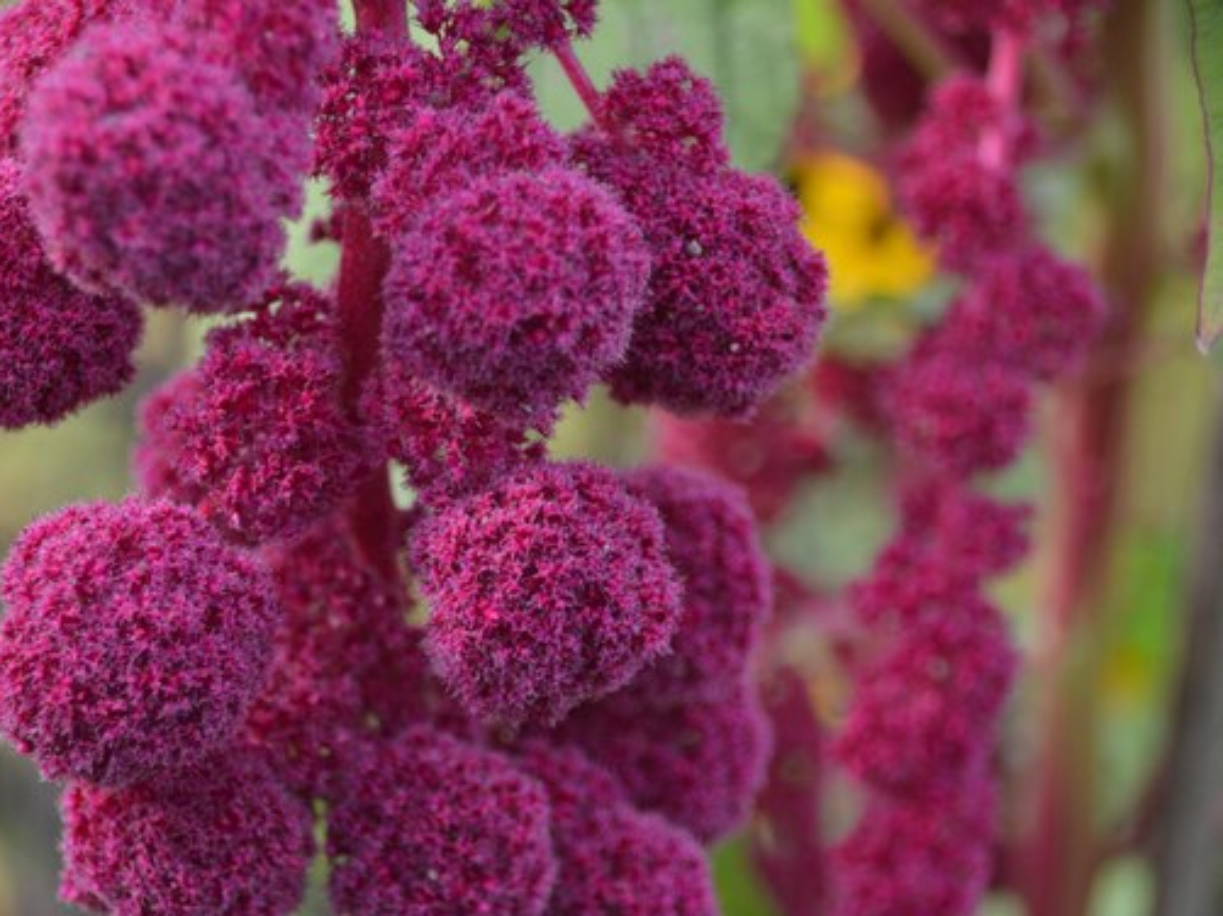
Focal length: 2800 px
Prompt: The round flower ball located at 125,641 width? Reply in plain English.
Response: The round flower ball located at 125,641: about 0.042 m.

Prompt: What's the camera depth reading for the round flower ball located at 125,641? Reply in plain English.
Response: Estimated at 0.391 m.

